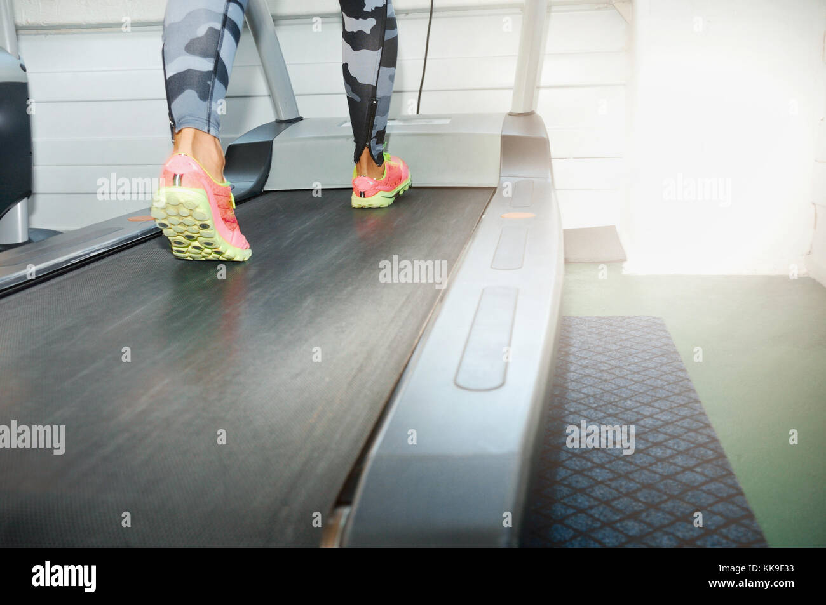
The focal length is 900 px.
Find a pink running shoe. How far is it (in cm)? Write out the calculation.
Location: (197, 213)
Endpoints: (166, 162), (228, 260)
Apparent size = sqrt((228 - 166)^2 + (260 - 162)^2) = 116 px
Actual size ≈ 20.9 cm
Depth = focal length * actual size / apparent size = 900 * 20.9 / 116 = 162.2 cm
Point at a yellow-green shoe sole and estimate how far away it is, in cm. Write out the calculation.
Location: (192, 226)
Endpoints: (157, 192), (244, 260)
Apparent size = sqrt((244 - 157)^2 + (260 - 192)^2) = 110 px
Actual size ≈ 20.1 cm
Depth = focal length * actual size / apparent size = 900 * 20.1 / 110 = 164.5 cm
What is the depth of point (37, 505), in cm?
104.9
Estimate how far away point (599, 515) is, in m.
1.38
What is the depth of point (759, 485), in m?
1.44
